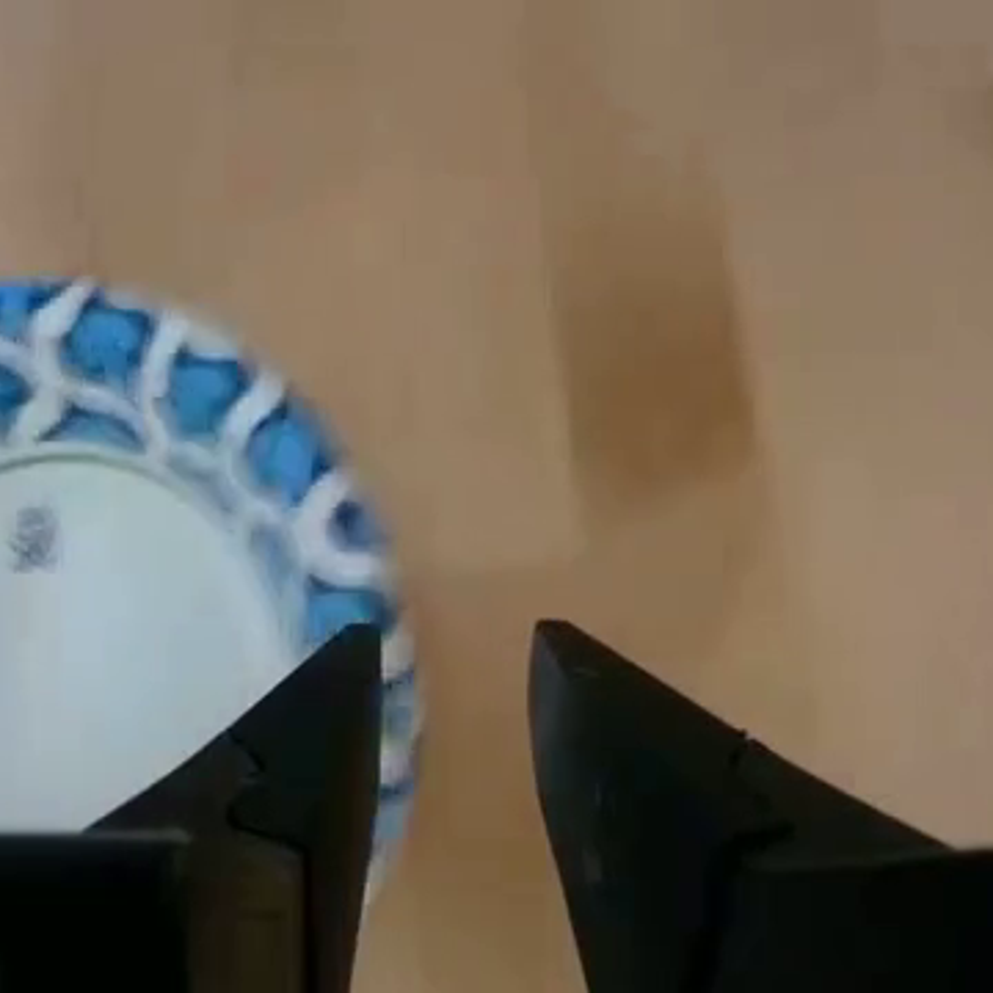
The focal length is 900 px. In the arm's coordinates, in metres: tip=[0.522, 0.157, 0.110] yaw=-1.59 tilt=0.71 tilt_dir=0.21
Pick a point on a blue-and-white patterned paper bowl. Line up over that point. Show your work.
Blue-and-white patterned paper bowl: at (48, 404)
Where the gripper would land: (509, 735)
Gap right in the image: about -0.103 m
Gap up in the image: about 0.076 m
Image right, in the arm's axes = (cos(yaw), sin(yaw)) = (cos(-1.59), sin(-1.59)) = (-0.019, -1.000)
Image up, in the arm's axes = (-sin(yaw), cos(yaw)) = (1.000, -0.019)
Move = gap right * image right + gap up * image up = -0.103 * (-0.019, -1.000) + 0.076 * (1.000, -0.019) = (0.078, 0.102) m
Goal = tip + move = (0.522, 0.157) + (0.078, 0.102) = (0.600, 0.259) m
Distance to move = sqrt(0.078^2 + 0.102^2) = 0.128 m
Lined up already (within 0.02 m)? 0.128 >= 0.02, so no
